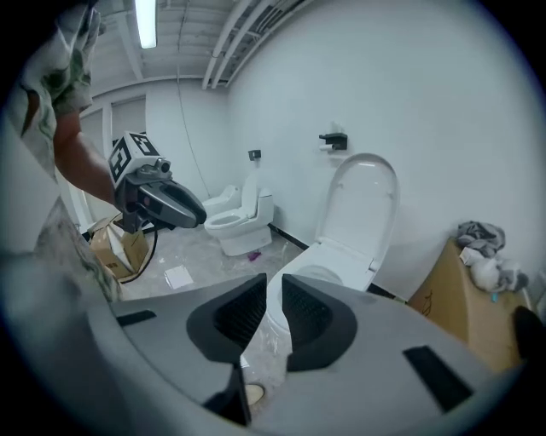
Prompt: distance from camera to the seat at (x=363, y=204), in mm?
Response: about 589 millimeters

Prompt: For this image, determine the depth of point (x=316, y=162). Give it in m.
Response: about 1.013 meters

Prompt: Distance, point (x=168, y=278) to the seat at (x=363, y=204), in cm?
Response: about 178.1 centimeters

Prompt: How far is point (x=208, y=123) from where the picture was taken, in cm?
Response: about 209.2 centimeters

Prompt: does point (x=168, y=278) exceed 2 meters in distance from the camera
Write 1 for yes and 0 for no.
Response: 0

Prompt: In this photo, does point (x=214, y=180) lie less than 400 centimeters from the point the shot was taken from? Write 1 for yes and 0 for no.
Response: 1

